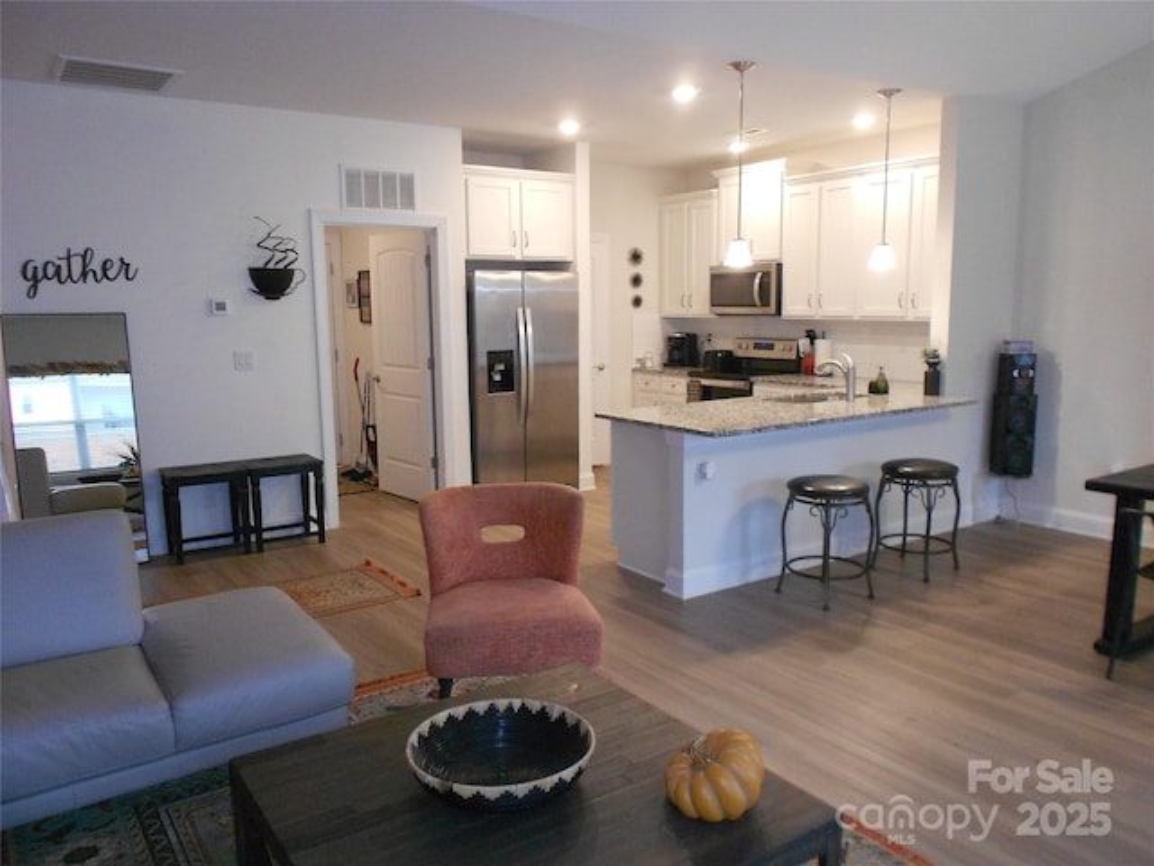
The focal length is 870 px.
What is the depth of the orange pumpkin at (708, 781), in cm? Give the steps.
Edge pixels: (664, 776), (765, 776)
Physical size ≈ 19.8 cm
Size in the image = 765 - 664 = 101 px
Depth = focal length × physical size / size in the image = 870 × 19.8 / 101 = 170.6 cm
